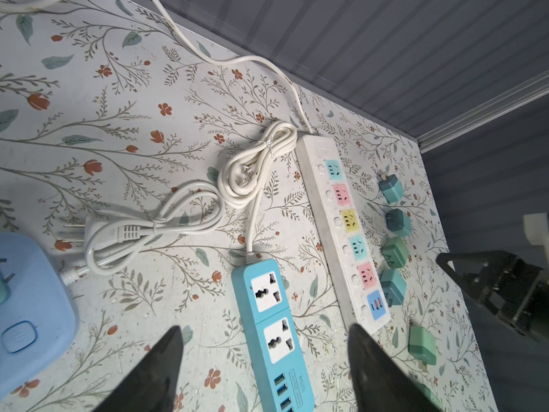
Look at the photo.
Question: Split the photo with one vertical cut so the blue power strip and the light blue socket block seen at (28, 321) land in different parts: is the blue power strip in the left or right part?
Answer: right

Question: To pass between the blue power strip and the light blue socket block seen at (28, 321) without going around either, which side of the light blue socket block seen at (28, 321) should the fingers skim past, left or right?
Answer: right

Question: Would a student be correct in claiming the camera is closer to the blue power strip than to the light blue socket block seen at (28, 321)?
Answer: no

